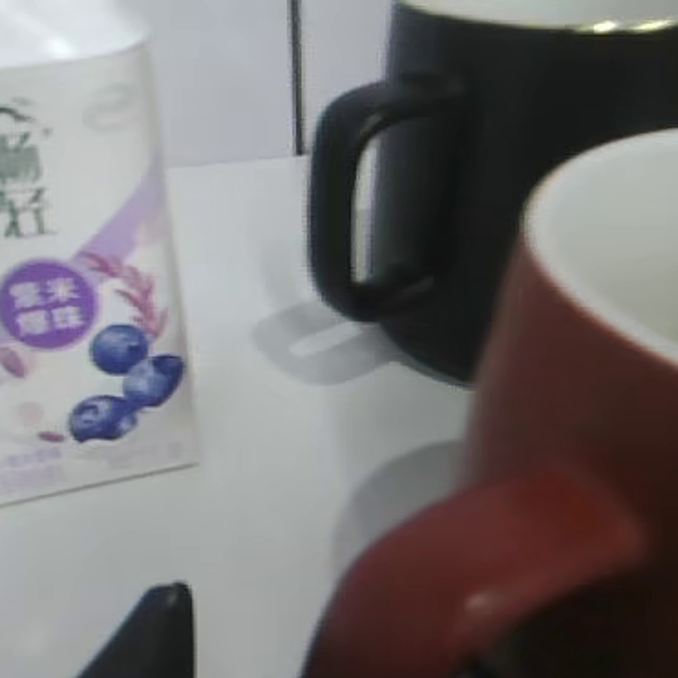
Would moving right or moving left take the gripper toward the red cup @ (642, 525)?
right
I need the red cup @ (642, 525) at the handle @ (503, 549). Do I move it left or right in the picture?
left
